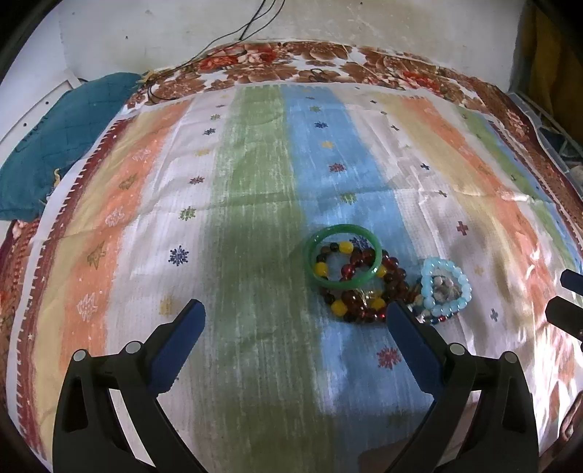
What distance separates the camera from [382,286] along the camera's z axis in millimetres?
195

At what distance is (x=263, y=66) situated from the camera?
0.526 metres

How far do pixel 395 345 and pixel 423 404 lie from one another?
0.066m

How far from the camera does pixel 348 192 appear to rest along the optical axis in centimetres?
25.7

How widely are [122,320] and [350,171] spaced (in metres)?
0.318

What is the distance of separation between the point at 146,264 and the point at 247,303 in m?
0.121

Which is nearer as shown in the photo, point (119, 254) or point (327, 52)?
point (119, 254)

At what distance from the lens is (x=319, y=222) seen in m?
0.235

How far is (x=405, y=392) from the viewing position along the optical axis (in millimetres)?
139

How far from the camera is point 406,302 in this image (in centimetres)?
18.3

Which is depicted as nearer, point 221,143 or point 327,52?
point 221,143

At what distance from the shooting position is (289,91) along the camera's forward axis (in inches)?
16.90

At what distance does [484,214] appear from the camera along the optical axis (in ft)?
0.783

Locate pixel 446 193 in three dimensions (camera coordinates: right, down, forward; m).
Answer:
(0.210, -0.065, 0.256)

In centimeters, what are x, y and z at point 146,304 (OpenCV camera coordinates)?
(-14.3, 6.2, 17.5)

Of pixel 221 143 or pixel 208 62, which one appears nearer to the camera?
pixel 221 143

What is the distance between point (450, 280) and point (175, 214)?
31.2 cm
